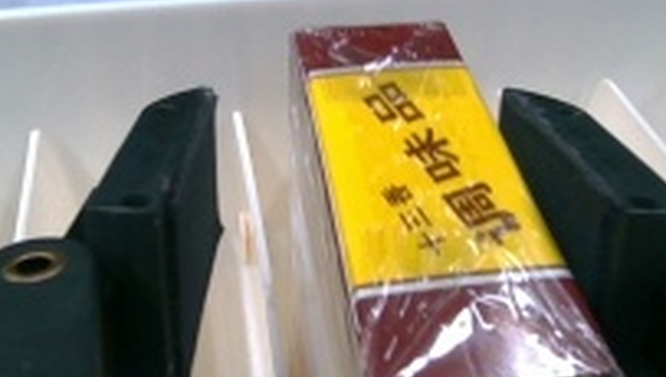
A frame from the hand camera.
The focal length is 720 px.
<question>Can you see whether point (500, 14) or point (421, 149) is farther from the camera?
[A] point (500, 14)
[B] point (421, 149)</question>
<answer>[A] point (500, 14)</answer>
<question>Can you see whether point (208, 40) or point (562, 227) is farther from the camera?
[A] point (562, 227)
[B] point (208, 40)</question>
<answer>[B] point (208, 40)</answer>
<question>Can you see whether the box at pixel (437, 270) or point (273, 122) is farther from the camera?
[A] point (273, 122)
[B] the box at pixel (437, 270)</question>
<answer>[A] point (273, 122)</answer>
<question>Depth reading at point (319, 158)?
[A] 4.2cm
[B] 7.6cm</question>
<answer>[B] 7.6cm</answer>
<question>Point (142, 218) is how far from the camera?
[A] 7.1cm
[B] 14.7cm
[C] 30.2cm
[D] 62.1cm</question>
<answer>[A] 7.1cm</answer>
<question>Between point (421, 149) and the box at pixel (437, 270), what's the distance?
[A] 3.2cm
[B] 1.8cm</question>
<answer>[B] 1.8cm</answer>
